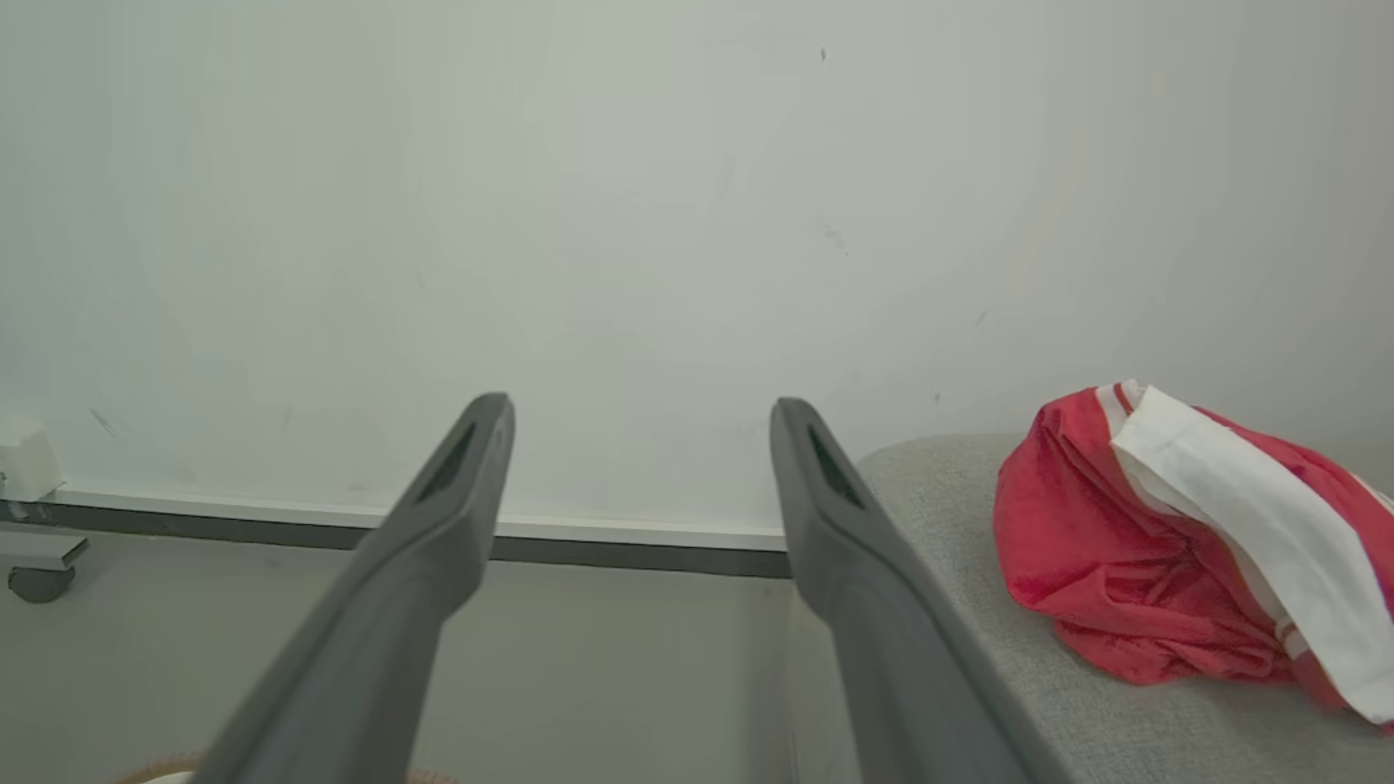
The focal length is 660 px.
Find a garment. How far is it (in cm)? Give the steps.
Pixel: (1215, 543)
Edge pixels: (1179, 680), (1276, 438)
Span in the image = √((1276 - 1179)² + (680 - 438)²) = 261 px
Real span ≈ 10.5 cm
Depth = focal length × real span / span in the image = 660 × 10.5 / 261 = 26.6 cm
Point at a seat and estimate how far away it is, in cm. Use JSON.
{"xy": [1135, 752], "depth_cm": 24.1}
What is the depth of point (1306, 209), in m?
0.57
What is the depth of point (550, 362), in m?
0.73
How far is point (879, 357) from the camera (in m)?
0.69
